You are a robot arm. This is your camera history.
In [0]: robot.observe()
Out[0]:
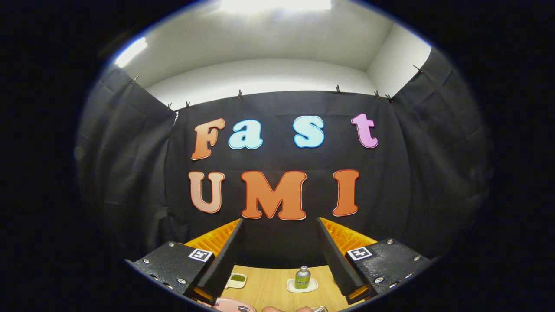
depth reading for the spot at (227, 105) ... 98.6 cm
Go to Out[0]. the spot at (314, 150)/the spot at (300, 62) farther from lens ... the spot at (300, 62)
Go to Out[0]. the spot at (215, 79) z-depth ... 180.3 cm
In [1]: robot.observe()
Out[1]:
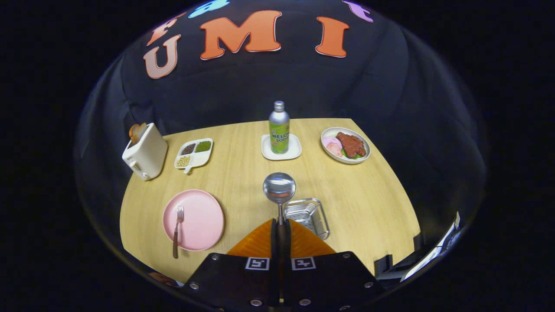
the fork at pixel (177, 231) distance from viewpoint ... 26.8 cm
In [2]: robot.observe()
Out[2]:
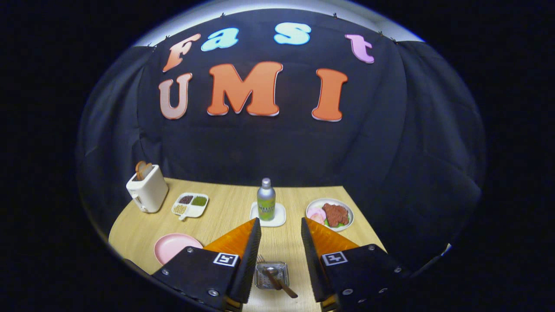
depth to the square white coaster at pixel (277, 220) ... 49.2 cm
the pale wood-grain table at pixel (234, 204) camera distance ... 57.4 cm
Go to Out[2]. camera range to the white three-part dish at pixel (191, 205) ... 50.4 cm
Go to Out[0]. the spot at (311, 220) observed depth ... 69.6 cm
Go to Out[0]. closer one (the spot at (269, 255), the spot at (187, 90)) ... the spot at (269, 255)
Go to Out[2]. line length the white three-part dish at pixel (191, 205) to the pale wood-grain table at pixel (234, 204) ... 19.8 cm
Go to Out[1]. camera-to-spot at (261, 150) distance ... 49.3 cm
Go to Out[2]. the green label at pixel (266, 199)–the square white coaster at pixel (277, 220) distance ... 13.6 cm
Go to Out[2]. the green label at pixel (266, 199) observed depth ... 42.7 cm
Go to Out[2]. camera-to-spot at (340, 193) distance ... 64.8 cm
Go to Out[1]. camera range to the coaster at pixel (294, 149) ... 50.1 cm
